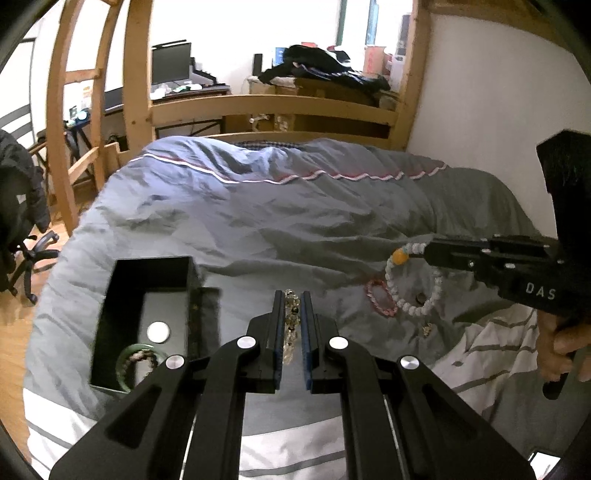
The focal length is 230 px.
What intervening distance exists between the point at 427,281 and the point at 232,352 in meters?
0.371

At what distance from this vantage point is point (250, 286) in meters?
0.316

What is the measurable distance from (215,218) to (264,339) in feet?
1.194

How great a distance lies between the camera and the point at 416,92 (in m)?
0.757

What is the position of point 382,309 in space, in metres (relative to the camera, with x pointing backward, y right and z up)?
(-0.313, 0.133, -0.095)

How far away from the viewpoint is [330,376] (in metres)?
0.066

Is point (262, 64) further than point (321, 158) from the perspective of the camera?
Yes

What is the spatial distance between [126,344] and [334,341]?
28.3 cm

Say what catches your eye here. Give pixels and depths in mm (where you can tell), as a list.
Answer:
- black box (147, 288): 284 mm
- duvet (280, 222): 410 mm
- white-bead bracelet (411, 283)

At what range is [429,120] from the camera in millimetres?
781

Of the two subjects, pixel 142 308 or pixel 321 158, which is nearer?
pixel 142 308

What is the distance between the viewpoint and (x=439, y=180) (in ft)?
1.989

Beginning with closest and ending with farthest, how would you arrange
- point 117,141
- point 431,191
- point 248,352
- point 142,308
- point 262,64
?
point 248,352, point 142,308, point 431,191, point 117,141, point 262,64

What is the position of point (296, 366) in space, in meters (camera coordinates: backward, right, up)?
(-0.242, 0.003, -0.143)

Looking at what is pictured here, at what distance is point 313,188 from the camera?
1.653ft

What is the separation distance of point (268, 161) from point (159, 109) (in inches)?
17.10

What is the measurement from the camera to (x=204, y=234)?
336 mm

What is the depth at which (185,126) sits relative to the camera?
157.6 centimetres
